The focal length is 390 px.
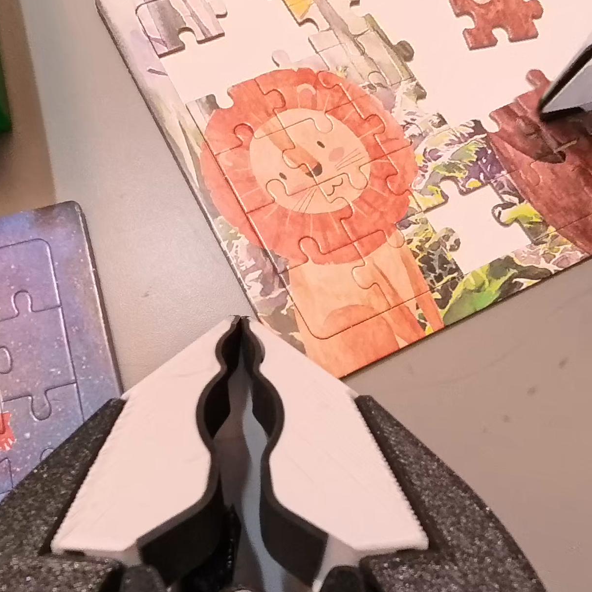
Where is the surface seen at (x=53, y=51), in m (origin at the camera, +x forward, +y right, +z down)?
(0.194, -0.116, -0.112)

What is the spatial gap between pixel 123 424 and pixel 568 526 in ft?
0.51

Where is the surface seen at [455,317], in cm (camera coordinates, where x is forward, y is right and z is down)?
(16.6, 6.1, 1.1)

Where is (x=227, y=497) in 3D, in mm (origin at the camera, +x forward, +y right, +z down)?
(127, -25, 72)

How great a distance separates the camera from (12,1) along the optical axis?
8.00 inches

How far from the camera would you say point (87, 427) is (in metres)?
0.08

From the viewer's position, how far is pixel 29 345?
0.14m

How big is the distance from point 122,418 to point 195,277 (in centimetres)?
8.5

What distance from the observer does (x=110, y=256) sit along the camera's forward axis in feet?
0.52

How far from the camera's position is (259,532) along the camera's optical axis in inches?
4.87

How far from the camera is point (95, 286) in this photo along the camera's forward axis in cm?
14.9

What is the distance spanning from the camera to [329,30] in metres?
0.22

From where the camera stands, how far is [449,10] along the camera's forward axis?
0.23 m

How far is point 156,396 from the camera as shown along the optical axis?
3.49 inches

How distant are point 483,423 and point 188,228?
0.14 m
